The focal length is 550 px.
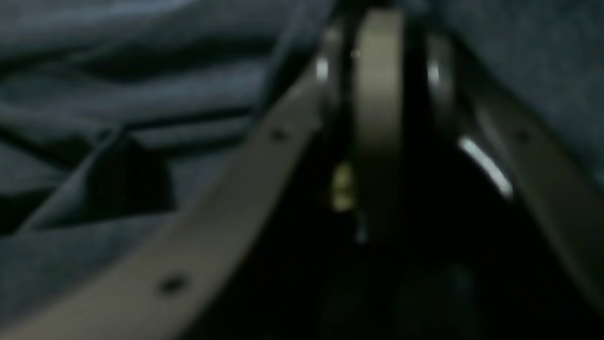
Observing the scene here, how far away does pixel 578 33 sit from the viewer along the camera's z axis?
111 millimetres

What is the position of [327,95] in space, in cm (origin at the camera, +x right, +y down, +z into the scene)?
(0.4, -1.2, 9.2)

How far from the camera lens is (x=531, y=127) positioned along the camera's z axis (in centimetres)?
7.8

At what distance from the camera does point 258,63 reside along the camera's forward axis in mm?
152

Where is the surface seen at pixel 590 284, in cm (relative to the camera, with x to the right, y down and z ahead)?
(2.9, 1.2, 5.4)

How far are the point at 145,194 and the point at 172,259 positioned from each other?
0.354ft

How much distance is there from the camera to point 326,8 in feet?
0.448

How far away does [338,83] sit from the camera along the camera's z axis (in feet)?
0.308

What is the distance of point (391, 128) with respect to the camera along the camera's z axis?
0.294 ft

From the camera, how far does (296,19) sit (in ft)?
0.461

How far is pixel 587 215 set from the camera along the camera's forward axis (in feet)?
0.203

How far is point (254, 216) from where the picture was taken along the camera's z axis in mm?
70

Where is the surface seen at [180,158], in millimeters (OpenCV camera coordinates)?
(-34, -4, 168)
